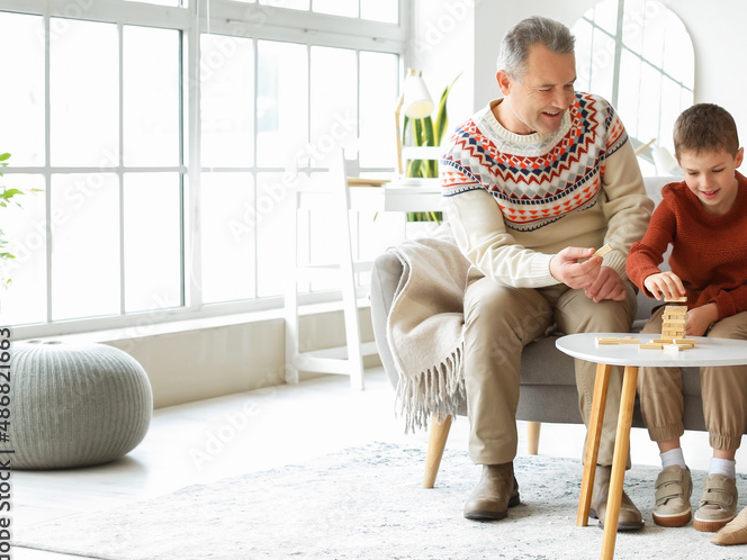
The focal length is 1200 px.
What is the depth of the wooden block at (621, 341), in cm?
221.9
